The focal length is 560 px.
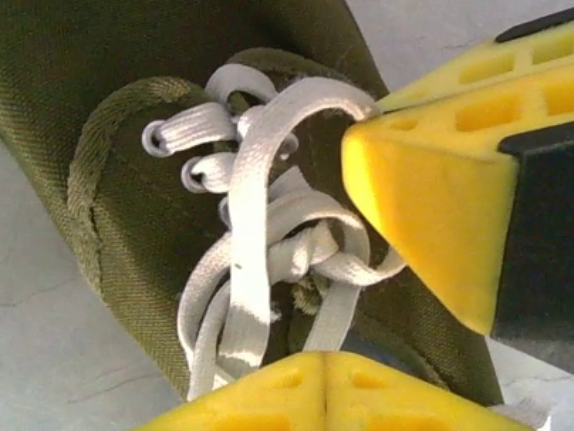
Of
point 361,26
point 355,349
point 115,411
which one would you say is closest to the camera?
point 355,349

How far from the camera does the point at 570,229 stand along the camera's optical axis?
75 millimetres

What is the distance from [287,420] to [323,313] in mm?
48

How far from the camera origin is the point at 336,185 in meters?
0.129

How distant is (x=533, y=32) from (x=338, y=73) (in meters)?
0.056

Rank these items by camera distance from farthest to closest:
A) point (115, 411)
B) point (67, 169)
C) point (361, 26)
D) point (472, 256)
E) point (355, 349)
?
point (361, 26), point (115, 411), point (355, 349), point (67, 169), point (472, 256)

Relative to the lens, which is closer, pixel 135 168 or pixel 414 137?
pixel 414 137

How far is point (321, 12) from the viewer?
0.493 ft

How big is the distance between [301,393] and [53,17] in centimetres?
10.0

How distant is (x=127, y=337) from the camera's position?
17.0cm

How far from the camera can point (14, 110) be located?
0.122m

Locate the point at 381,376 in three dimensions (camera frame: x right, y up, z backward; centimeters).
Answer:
(1.4, -2.3, -8.2)

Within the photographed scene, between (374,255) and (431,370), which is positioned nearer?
(374,255)

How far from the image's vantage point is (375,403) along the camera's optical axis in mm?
74

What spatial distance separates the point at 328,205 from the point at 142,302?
0.151 ft

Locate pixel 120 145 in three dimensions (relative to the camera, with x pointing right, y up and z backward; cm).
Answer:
(-3.6, 1.5, -12.3)

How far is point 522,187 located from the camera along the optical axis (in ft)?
0.242

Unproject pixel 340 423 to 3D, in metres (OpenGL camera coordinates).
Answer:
(0.007, -0.025, -0.070)

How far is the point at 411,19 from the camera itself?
20.8cm

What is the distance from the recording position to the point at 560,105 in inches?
3.32

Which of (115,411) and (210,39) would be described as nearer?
(210,39)

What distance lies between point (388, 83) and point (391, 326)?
0.095m

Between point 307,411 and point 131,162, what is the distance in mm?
73
